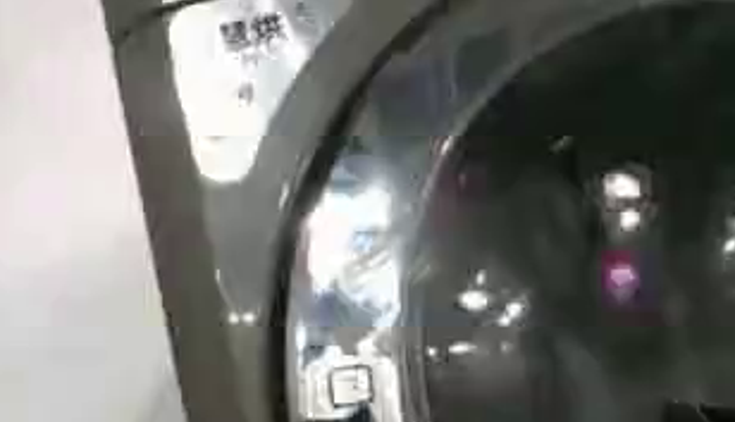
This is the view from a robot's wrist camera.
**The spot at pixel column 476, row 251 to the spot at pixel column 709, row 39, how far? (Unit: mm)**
That's roughly 216 mm.

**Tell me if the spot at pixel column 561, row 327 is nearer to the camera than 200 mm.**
No.

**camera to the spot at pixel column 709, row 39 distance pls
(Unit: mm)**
Around 508 mm.

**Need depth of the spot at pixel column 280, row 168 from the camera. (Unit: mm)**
Roughly 522 mm from the viewpoint.

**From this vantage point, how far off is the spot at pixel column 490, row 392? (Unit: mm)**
Close to 483 mm.

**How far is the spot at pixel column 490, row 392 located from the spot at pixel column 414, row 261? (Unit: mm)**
Looks like 97 mm.

